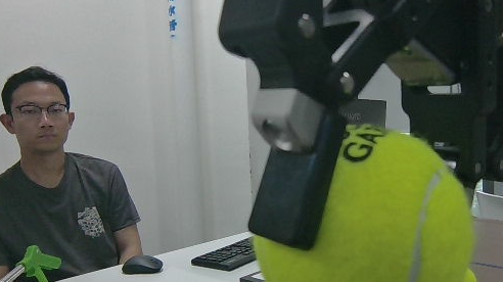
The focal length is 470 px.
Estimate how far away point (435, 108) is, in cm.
19.3
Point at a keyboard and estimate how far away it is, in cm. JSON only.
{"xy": [229, 257], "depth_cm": 131.2}
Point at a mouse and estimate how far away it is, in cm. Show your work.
Location: (141, 264)
Endpoints: (124, 264), (162, 264)
Apparent size = 162 - 124 = 38 px
True size ≈ 9.8 cm
Distance from the camera = focal length · true size / apparent size = 470 · 9.8 / 38 = 121.2 cm
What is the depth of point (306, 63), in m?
0.123
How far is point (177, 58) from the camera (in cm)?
249.6
